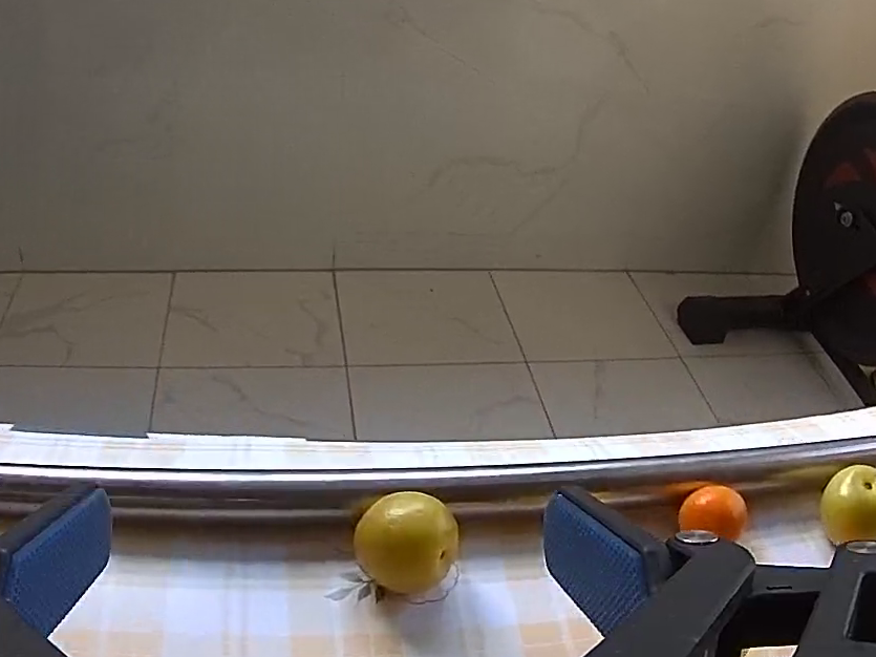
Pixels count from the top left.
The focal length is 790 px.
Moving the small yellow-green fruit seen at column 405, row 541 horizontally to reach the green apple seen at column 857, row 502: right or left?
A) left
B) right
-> B
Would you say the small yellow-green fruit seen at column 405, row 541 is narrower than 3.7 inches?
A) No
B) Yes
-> B
